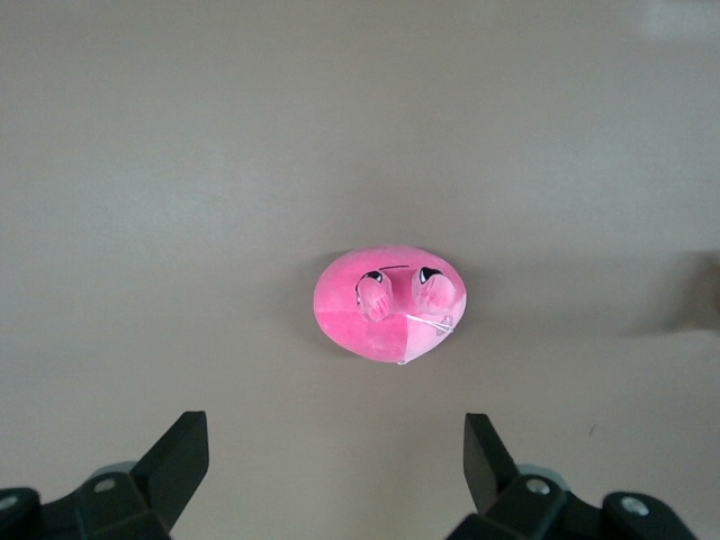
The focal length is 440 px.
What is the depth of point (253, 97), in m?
0.592
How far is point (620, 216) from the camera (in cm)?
63.1
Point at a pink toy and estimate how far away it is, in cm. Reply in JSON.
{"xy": [388, 303], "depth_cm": 46.7}
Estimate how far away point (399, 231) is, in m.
0.619
